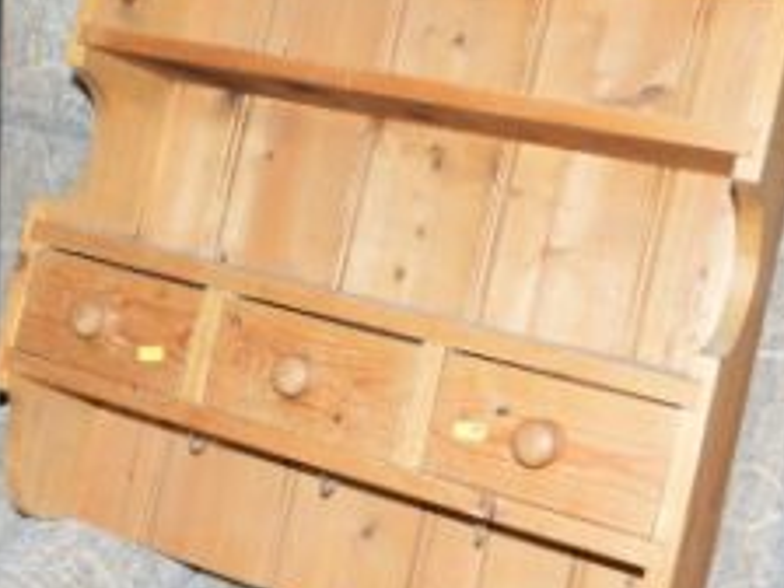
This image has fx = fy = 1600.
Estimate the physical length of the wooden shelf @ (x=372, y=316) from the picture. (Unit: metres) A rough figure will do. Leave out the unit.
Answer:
0.6
